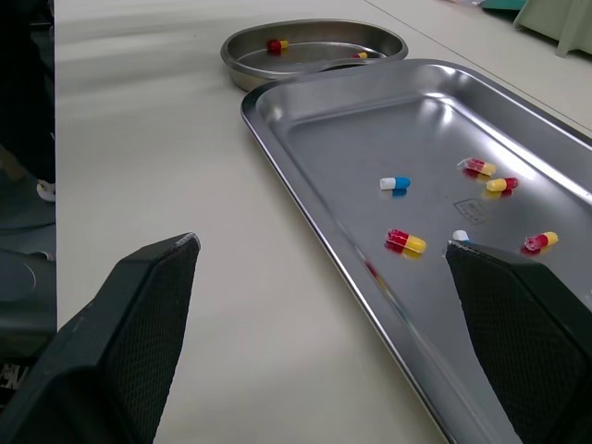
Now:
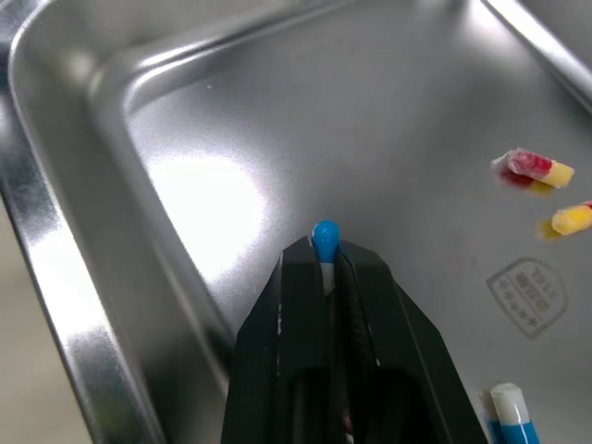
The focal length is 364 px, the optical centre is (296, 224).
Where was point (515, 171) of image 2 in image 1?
[468, 167]
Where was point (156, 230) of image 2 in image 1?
[298, 169]
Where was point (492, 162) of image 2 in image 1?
[457, 165]
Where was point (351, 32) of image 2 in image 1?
[386, 116]
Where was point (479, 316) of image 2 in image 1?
[448, 214]
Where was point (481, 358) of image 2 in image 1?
[448, 227]
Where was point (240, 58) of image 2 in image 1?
[333, 121]
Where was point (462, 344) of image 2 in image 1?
[439, 222]
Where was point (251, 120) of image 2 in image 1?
[338, 141]
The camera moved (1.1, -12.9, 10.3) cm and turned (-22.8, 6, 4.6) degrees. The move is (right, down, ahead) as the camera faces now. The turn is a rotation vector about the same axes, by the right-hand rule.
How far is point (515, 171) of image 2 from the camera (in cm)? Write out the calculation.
Match in image 1: (468, 167)
Lens distortion: small
Corrected for the turn = (468, 167) rotated by (22.8, -6, -4.6) degrees = (435, -9)
Parallax in y = -9 − 171 = -180 px
Pixels from centre = -9 − 224 = -233 px
Depth = (focal length × move down − pixels from centre × move ahead) / parallax = (364 × (-12.9) − (-233) × 10.3) / (-180) = (-4695.6 − (-2399.9)) / (-180) = -2295.7 / (-180) = 12.8 cm
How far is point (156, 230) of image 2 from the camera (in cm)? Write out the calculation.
Match in image 1: (298, 169)
Lens distortion: small
Corrected for the turn = (298, 169) rotated by (22.8, -6, -4.6) degrees = (245, 3)
Parallax in y = 3 − 230 = -227 px
Pixels from centre = 3 − 224 = -221 px
Depth = (focal length × move down − pixels from centre × move ahead) / parallax = (364 × (-12.9) − (-221) × 10.3) / (-227) = (-4695.6 − (-2276.3)) / (-227) = -2419.3 / (-227) = 10.7 cm
